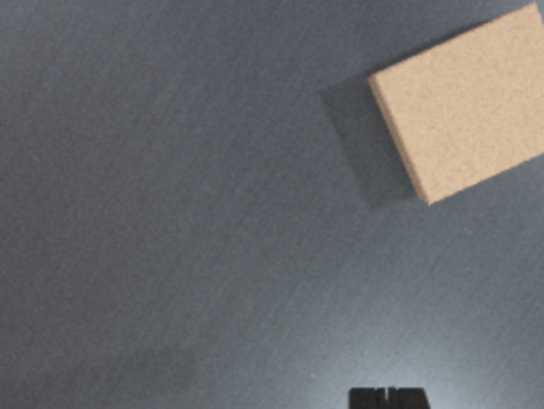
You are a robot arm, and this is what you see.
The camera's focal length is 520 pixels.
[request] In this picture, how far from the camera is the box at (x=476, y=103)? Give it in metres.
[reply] 0.172 meters
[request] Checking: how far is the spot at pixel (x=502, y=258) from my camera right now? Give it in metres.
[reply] 0.202 meters
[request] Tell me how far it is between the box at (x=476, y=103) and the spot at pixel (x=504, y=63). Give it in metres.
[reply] 0.017 meters
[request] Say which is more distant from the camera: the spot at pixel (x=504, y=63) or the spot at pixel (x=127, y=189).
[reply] the spot at pixel (x=127, y=189)
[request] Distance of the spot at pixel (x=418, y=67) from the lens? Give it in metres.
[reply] 0.172 meters
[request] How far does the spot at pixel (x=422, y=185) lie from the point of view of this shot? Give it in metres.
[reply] 0.179 meters
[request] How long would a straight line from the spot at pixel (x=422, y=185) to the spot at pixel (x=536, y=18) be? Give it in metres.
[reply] 0.070 meters
